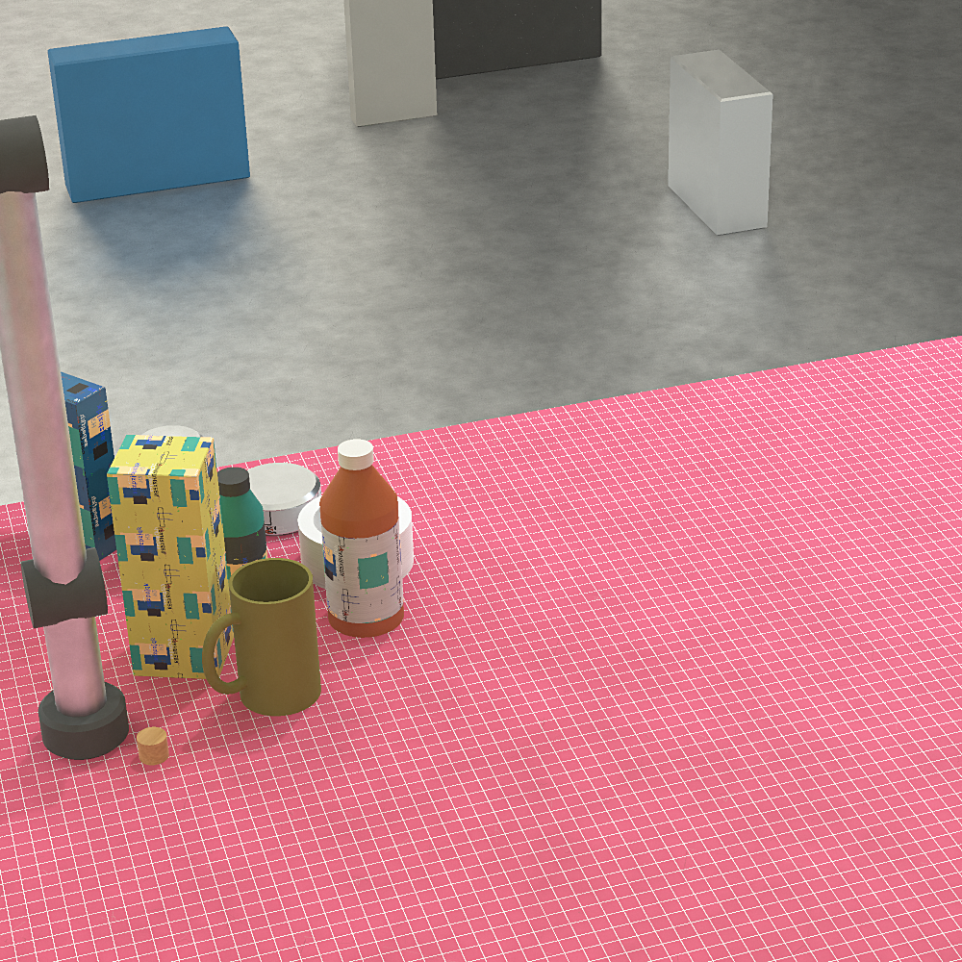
For the can @ column 283, row 494 and the cylinder @ column 152, row 746, whose distance to the camera is larger? Between the can @ column 283, row 494 and the cylinder @ column 152, row 746, the object deeper in the scene is the can.
If I'm looking through this camera, how far away is pixel column 182, row 442? Seen from the camera, pixel column 182, row 442 lies at a depth of 1.82 m.
Estimate the distance between the camera and pixel column 725, row 13. The camera sees pixel column 725, row 13 at a depth of 5.14 m.
How far does the box @ column 169, row 552 lie from the point of view of this shot? The distance between the lens and the box @ column 169, row 552 is 1.82 m.
Q: distance between pixel column 175, row 641 and the cylinder @ column 152, row 746? Measured point to point, pixel column 175, row 641 and the cylinder @ column 152, row 746 are 0.12 m apart.
Would the bottle @ column 361, row 546 be more than 4 m from the camera in this shot? Write 1 for yes and 0 for no. 0
Tell which is farther away: pixel column 610, row 85 or pixel column 217, row 452. Measured from the camera, the farther of pixel column 610, row 85 and pixel column 217, row 452 is pixel column 610, row 85.
